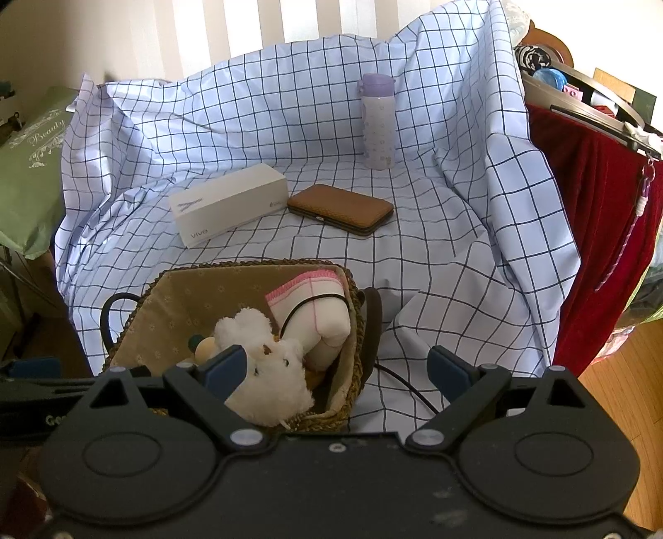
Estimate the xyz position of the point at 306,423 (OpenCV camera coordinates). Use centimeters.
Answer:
(-2.2, 9.6, 18.2)

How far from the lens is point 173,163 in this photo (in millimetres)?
602

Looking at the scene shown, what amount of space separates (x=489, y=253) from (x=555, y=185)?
0.116 meters

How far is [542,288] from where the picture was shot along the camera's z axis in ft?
0.959

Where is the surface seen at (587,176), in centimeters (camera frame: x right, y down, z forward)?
(25.4, -10.0, 23.1)

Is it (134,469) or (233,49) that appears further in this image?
(233,49)

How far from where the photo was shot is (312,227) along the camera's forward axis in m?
0.422

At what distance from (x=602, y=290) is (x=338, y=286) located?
34.6 centimetres

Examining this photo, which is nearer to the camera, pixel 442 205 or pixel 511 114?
pixel 511 114

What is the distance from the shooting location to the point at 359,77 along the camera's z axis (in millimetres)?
529

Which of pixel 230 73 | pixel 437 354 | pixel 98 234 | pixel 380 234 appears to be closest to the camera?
pixel 437 354

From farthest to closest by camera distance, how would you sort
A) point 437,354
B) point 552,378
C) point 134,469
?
point 437,354 > point 552,378 > point 134,469

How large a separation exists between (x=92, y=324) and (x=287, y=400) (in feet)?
1.243

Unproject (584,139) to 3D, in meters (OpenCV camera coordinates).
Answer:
(0.246, -0.135, 0.217)

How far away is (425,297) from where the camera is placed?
32.1 cm

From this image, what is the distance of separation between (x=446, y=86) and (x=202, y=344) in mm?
614

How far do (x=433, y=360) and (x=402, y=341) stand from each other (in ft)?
0.653

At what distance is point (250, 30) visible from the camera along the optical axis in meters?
0.507

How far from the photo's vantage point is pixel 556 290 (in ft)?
0.930

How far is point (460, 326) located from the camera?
33.4 centimetres

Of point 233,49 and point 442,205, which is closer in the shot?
point 442,205

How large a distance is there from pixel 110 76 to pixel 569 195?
97.1cm

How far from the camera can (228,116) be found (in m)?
0.572
